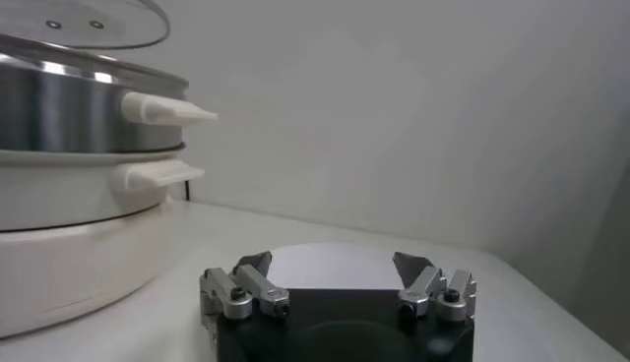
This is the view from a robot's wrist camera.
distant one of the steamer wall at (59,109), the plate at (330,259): plate
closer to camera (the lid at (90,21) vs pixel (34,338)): pixel (34,338)
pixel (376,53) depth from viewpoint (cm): 59.7
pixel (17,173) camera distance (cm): 22.0
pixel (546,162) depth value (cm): 61.9
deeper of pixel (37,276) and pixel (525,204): pixel (525,204)
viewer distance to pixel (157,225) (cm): 33.5
